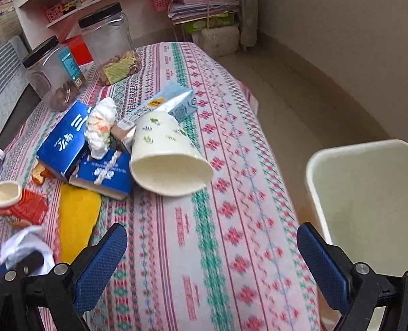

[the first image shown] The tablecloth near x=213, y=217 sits 8 inches from the camera.
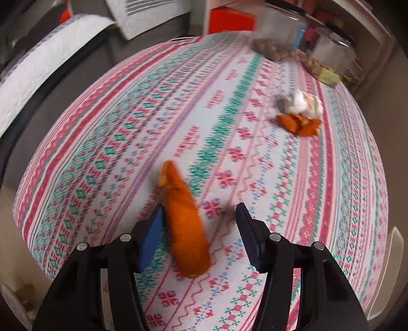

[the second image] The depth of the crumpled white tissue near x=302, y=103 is 6 inches.
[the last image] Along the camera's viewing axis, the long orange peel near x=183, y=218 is 4 inches out.
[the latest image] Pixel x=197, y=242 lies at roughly 4 inches from the camera.
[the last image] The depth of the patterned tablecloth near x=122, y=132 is 6 inches.
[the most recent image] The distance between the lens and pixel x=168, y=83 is 7 inches.
